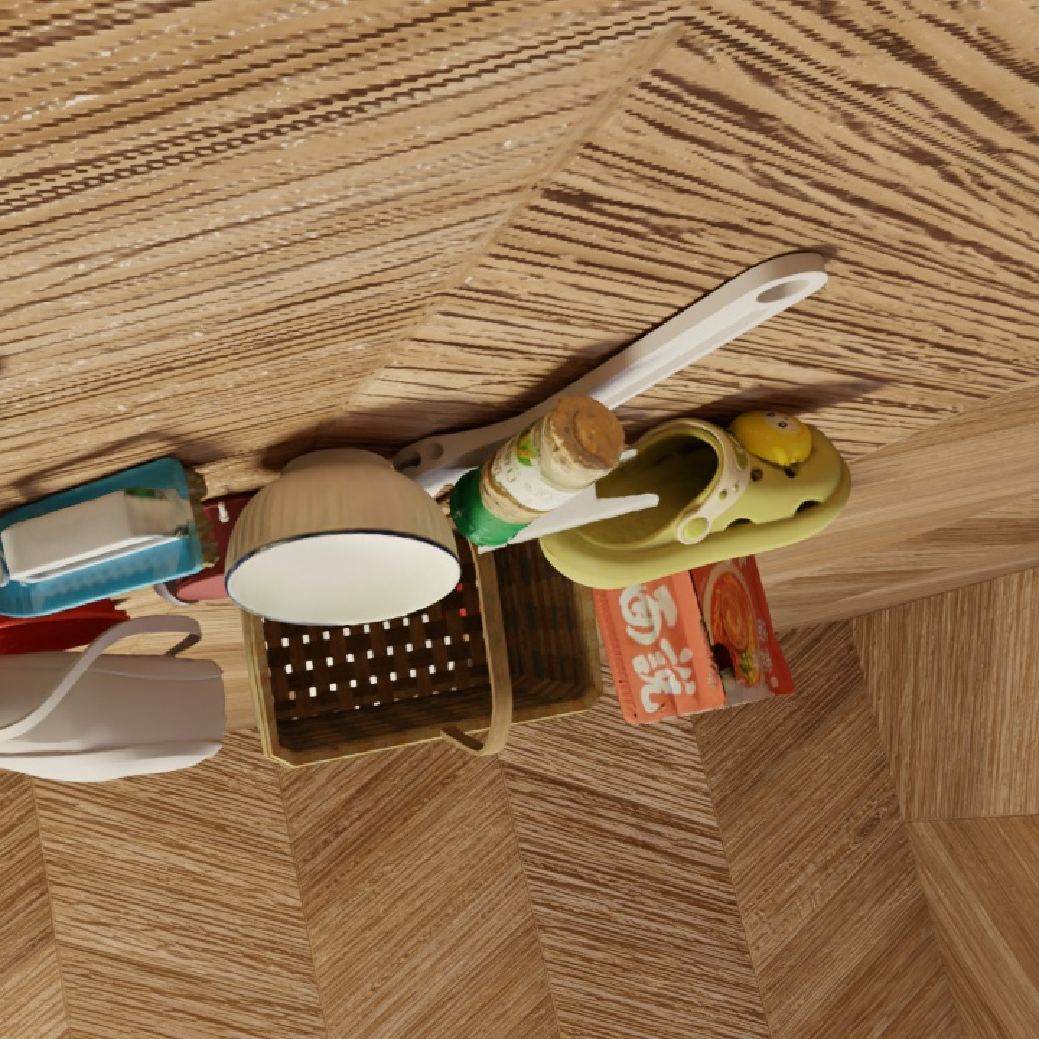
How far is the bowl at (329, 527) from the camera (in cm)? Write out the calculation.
Opposite edges: (224, 564), (461, 564)
Real size ≈ 12.0 cm
Size in the image = 461 − 224 = 237 px
Focal length ≈ 1320 px
Depth = focal length × real size ÷ size in the image = 1320 × 12.0 ÷ 237 = 66.8 cm
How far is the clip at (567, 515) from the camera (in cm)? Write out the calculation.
Opposite edges: (478, 545), (658, 497)
Real size ≈ 10.0 cm
Size in the image = √((658 − 478)² + (545 − 497)²) = 186 px
Depth = focal length × real size ÷ size in the image = 1320 × 10.0 ÷ 186 = 71.0 cm
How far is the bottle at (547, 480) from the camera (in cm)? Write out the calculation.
Opposite edges: (459, 533), (614, 415)
Real size ≈ 9.3 cm
Size in the image = √((614 − 459)² + (533 − 415)²) = 195 px
Depth = focal length × real size ÷ size in the image = 1320 × 9.3 ÷ 195 = 63.0 cm
